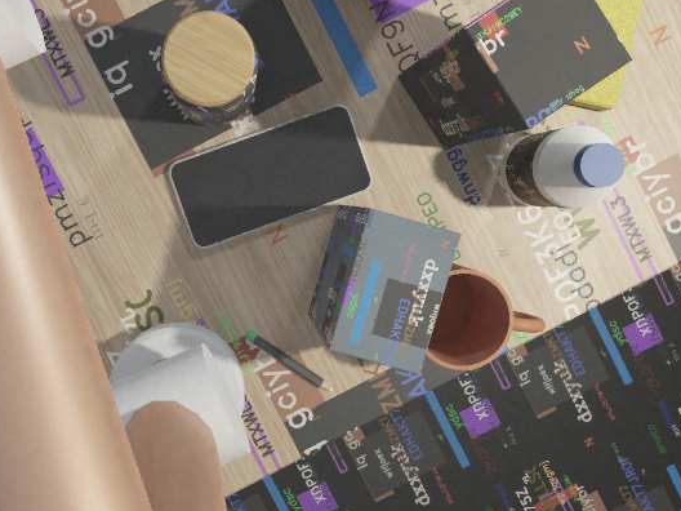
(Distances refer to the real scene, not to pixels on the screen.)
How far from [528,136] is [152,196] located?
0.306m

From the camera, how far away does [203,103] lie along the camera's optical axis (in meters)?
0.558

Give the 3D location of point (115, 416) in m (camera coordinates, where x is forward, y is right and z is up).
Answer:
(0.310, -0.081, -0.058)

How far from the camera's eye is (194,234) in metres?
0.700

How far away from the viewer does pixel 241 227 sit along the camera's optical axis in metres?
0.704

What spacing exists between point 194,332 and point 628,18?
1.375 feet

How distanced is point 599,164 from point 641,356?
1016 millimetres

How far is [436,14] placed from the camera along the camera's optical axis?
71.8cm

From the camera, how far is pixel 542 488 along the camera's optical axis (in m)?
1.534

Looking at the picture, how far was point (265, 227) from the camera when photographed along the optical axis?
2.321ft

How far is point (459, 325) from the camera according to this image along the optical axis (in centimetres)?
73.5

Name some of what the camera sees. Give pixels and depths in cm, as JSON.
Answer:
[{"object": "phone", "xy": [271, 176], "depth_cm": 70.4}, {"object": "mug", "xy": [475, 320], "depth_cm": 72.4}, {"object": "jar", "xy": [209, 67], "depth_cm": 55.6}, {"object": "box", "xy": [382, 287], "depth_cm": 56.0}]

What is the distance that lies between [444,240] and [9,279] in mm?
320

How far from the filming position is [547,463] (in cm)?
153.2

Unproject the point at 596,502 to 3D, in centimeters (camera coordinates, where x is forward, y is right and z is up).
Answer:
(154.7, 43.4, -42.2)
